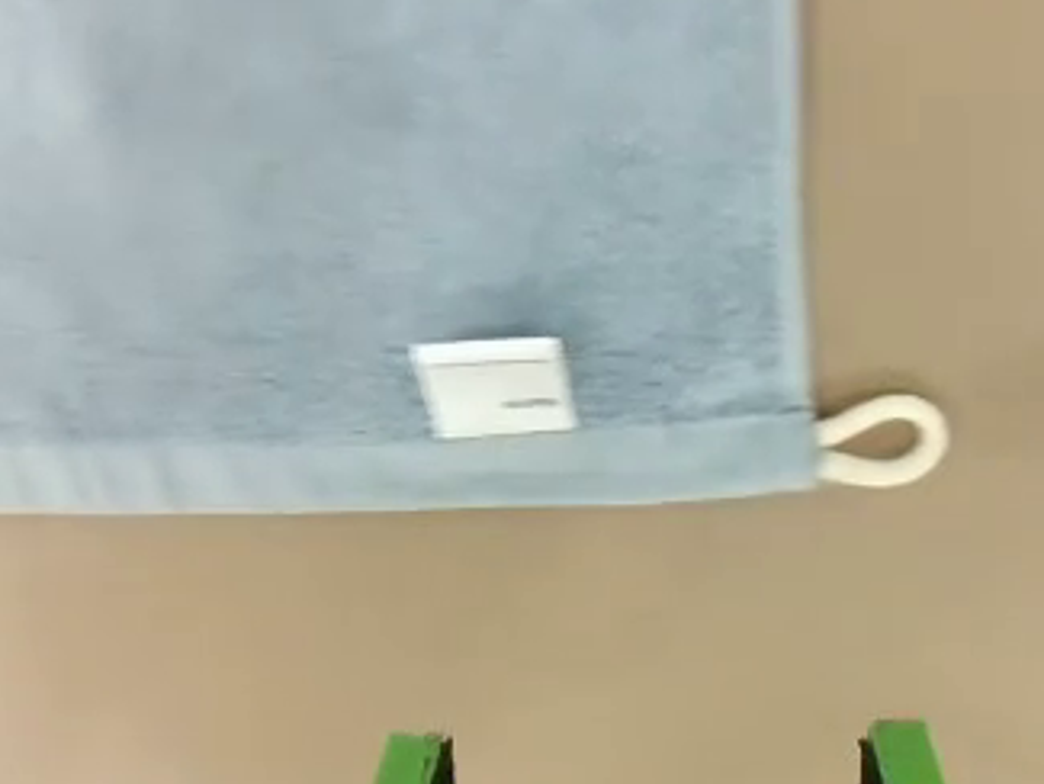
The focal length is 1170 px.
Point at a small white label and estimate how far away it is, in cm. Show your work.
Position in the image: (493, 387)
Edge pixels: (421, 392), (568, 383)
Apparent size = sqrt((568 - 421)^2 + (392 - 383)^2) = 147 px
Real size ≈ 3.5 cm
Depth = focal length * real size / apparent size = 1170 * 3.5 / 147 = 27.9 cm
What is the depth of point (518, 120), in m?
0.25
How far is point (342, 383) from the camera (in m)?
0.27
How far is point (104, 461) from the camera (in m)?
0.28
